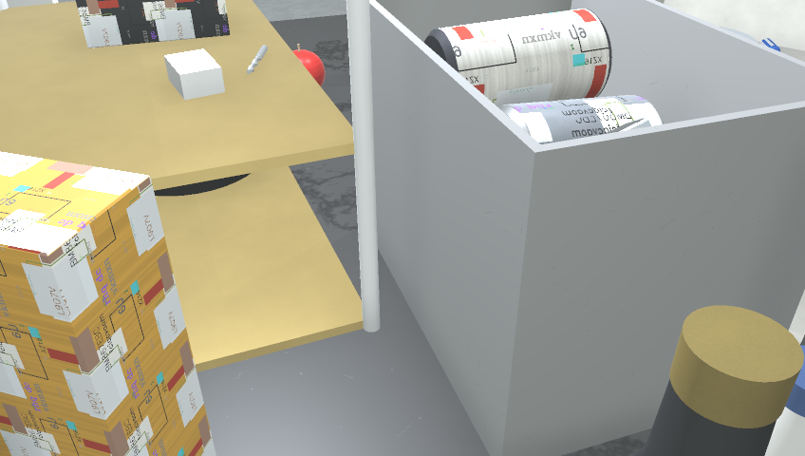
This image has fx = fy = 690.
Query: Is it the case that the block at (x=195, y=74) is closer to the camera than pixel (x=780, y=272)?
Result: No
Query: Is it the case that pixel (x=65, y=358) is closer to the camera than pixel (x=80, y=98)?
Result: Yes
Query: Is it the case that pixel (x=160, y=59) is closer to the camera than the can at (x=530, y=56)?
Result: No
